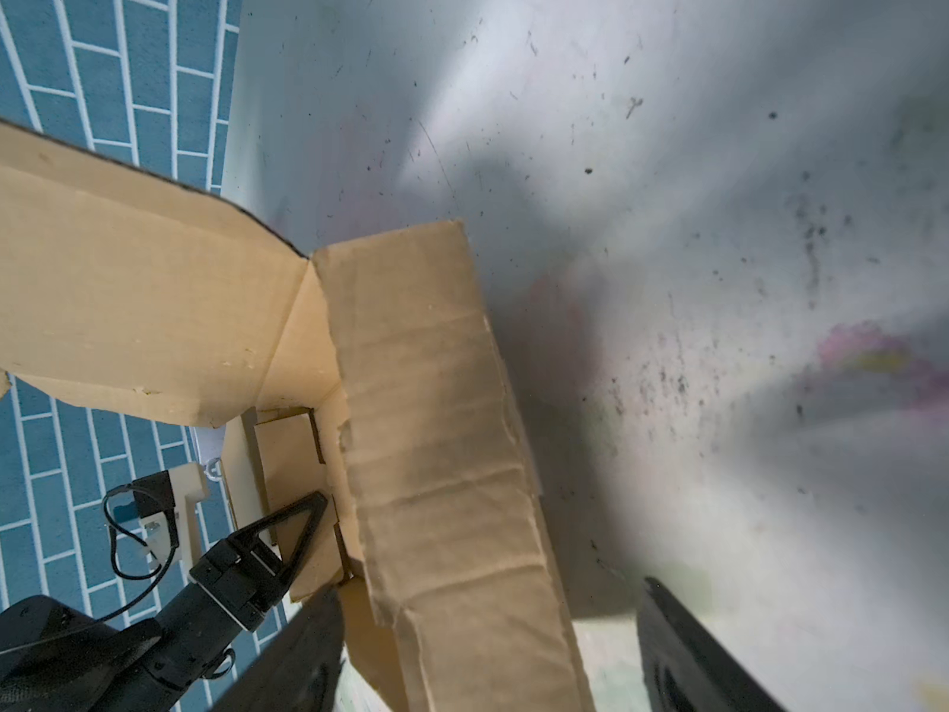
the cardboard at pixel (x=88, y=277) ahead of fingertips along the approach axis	0.10 meters
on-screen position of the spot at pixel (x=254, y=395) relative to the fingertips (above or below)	above
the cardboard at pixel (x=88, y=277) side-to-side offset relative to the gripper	0.16 meters to the left
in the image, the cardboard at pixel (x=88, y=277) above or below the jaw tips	above
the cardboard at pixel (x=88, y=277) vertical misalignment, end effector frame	0.05 meters up
